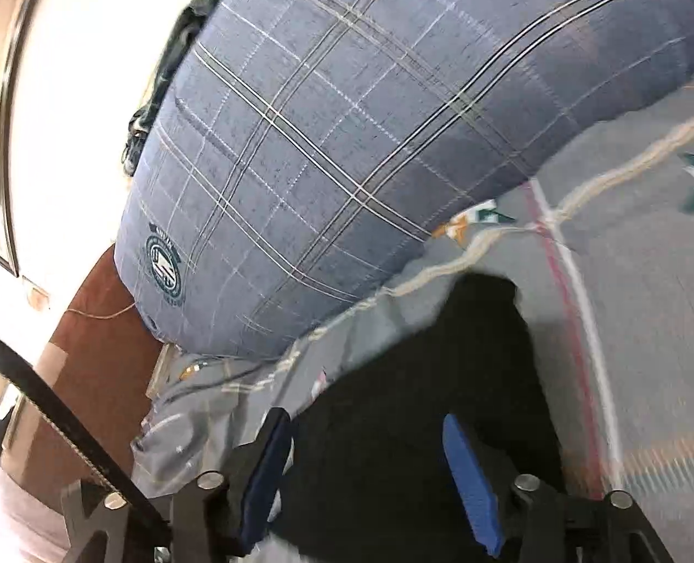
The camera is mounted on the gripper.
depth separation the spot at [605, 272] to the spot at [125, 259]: 47.4 centimeters
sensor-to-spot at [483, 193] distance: 32.7 centimeters
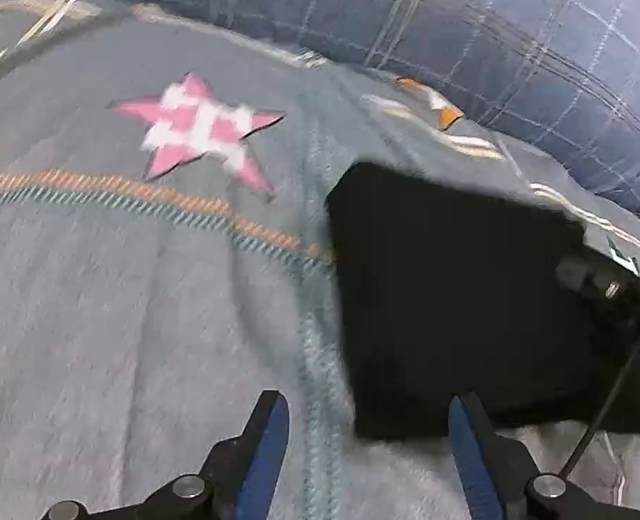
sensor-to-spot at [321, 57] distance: 34.4 centimeters
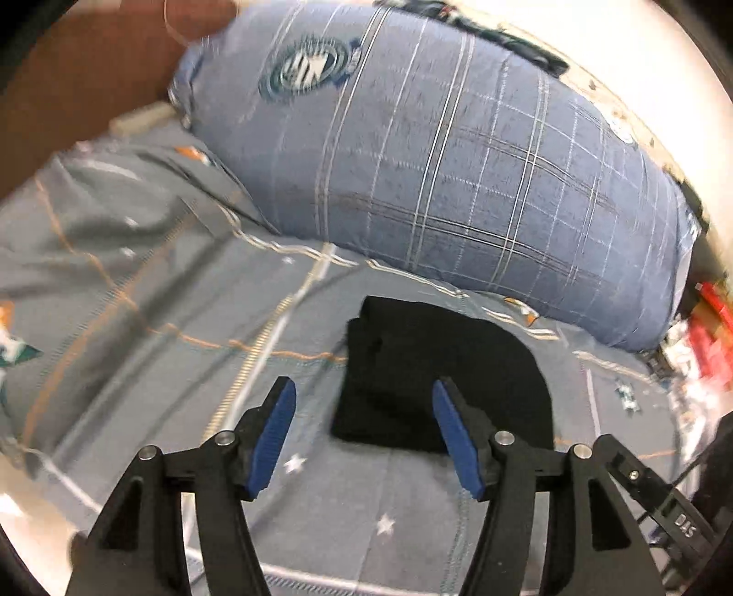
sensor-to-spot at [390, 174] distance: 37.8 centimeters
